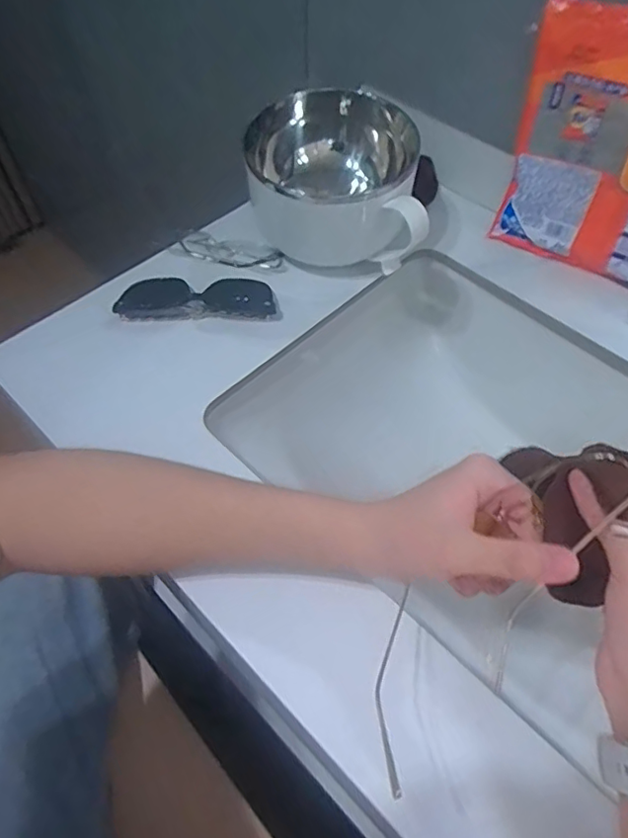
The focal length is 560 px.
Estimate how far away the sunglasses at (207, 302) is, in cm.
51.1
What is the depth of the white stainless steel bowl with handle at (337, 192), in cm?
50.7
